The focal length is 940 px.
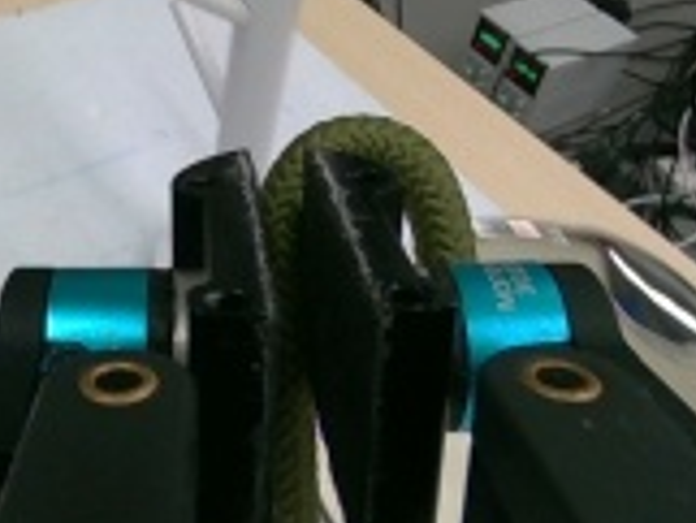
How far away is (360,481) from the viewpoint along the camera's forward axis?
8.3 cm

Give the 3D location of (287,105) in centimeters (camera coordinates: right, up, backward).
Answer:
(-3.2, 8.0, -48.2)

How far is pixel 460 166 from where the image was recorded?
48.3 cm

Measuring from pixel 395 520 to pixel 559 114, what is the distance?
155.5 cm

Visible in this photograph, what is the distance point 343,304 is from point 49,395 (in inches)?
1.18

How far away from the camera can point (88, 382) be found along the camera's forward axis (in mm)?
65

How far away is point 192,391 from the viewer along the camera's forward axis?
6.6cm

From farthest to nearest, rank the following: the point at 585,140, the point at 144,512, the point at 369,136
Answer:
1. the point at 585,140
2. the point at 369,136
3. the point at 144,512

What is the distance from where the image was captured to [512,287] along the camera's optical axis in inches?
3.43

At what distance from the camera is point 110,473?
0.057 metres

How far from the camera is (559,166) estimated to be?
509 mm

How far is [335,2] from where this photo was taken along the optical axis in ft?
1.916

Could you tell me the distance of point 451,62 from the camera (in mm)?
1719

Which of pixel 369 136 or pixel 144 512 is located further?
pixel 369 136

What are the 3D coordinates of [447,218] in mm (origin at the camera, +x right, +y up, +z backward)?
(9, 4, -97)

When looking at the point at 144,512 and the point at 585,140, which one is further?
the point at 585,140

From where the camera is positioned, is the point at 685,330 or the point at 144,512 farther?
the point at 685,330

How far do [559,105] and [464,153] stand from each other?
3.695 ft

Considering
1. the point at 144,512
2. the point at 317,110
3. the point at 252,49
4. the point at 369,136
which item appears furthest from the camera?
the point at 317,110

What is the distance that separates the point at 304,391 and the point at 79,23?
1.484 ft

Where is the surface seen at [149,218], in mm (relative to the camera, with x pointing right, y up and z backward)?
(-88, 19, -409)

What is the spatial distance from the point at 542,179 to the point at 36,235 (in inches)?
9.98

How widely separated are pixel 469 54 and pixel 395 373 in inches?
67.89
